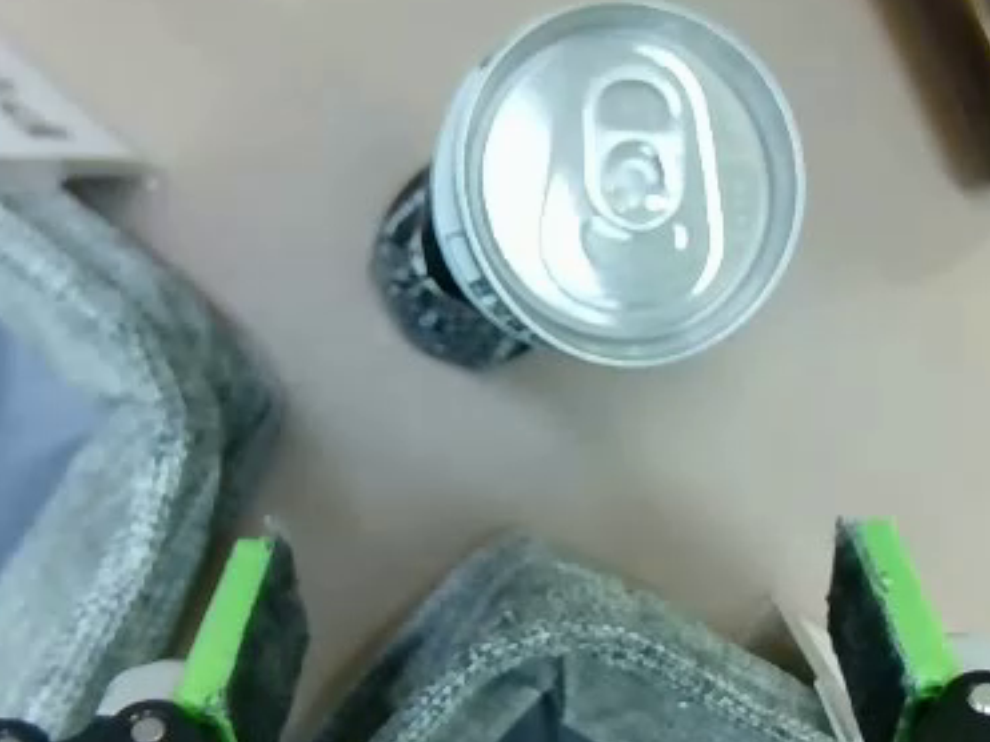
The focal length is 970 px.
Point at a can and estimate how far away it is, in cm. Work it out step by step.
Location: (604, 212)
Edge pixels: (585, 6), (590, 359)
Apparent span = √((590 − 585)² + (359 − 6)²) = 353 px
Actual span ≈ 5.0 cm
Depth = focal length × actual span ÷ apparent span = 970 × 5.0 ÷ 353 = 13.7 cm
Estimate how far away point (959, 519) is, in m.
0.270
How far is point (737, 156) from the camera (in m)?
0.141
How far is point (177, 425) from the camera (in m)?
0.148
